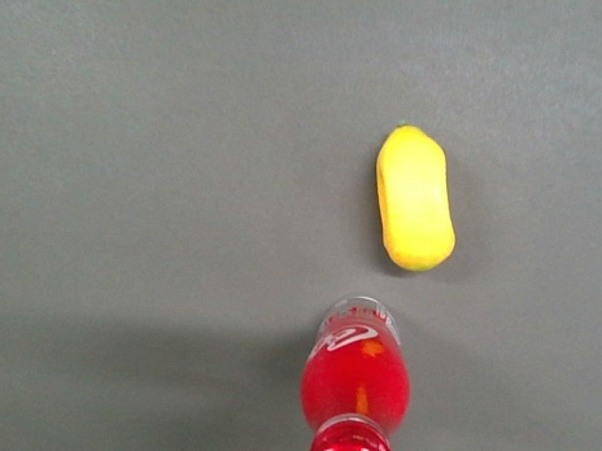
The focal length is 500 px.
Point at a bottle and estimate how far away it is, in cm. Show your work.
Location: (354, 380)
Opposite edges: (302, 404), (408, 404)
Apparent span = 408 - 302 = 106 px
Actual span ~ 4.5 cm
Depth = focal length * actual span / apparent span = 500 * 4.5 / 106 = 21.2 cm
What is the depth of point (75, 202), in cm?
32.6
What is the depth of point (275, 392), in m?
0.350
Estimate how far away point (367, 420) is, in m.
0.176
